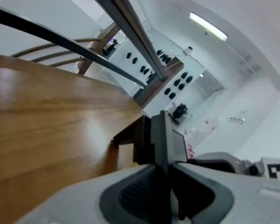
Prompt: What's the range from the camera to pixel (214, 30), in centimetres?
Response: 156.3

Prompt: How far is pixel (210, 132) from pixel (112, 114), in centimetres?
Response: 233.2

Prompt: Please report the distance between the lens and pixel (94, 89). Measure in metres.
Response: 0.304

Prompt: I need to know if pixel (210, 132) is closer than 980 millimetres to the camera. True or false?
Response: false

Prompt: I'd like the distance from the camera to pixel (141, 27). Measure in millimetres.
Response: 376

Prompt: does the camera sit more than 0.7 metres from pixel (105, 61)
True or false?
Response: false

